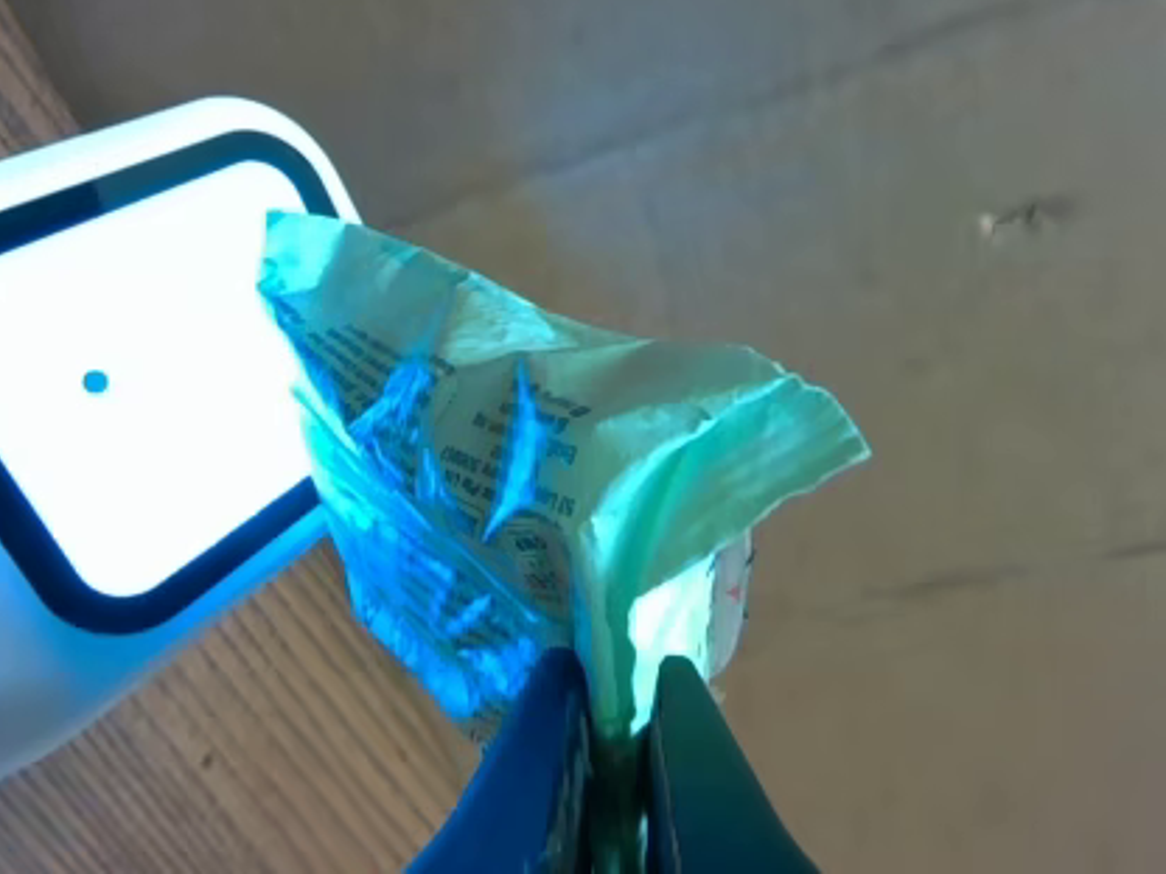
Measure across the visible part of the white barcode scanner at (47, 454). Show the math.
Physical size ≈ 9.8 cm
Edge pixels: (47, 147), (47, 749)
Size in the image = 749 - 147 = 602 px
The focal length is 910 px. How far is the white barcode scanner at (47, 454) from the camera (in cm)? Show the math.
Distance = focal length · physical size / size in the image = 910 · 9.8 / 602 = 14.8 cm
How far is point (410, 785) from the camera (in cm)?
29.5
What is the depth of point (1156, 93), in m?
0.19
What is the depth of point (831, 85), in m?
0.20
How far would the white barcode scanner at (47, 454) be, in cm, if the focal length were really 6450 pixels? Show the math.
Distance = focal length · physical size / size in the image = 6450 · 9.8 / 602 = 105.0 cm
